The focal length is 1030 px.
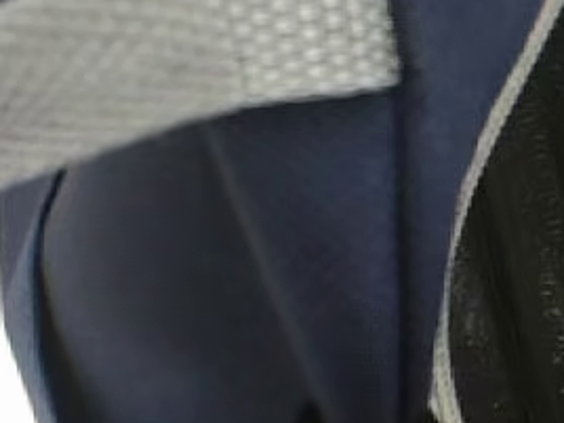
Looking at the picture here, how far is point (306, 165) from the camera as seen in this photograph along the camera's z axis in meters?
0.102

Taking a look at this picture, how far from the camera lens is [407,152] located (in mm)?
102

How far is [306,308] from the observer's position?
10.4cm

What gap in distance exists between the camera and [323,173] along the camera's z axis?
0.102 meters

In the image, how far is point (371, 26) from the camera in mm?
99

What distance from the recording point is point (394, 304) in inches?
4.07

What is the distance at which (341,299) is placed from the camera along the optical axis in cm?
10.3

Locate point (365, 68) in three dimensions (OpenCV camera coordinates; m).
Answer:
(0.008, -0.014, 0.100)

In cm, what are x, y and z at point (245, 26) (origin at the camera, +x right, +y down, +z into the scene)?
(-0.3, -1.7, 9.8)

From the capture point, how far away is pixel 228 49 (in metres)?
0.098

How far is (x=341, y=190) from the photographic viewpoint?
0.335 ft

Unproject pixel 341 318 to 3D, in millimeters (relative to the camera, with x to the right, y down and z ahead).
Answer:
(6, 11, 104)

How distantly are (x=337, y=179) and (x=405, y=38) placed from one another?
0.015 metres
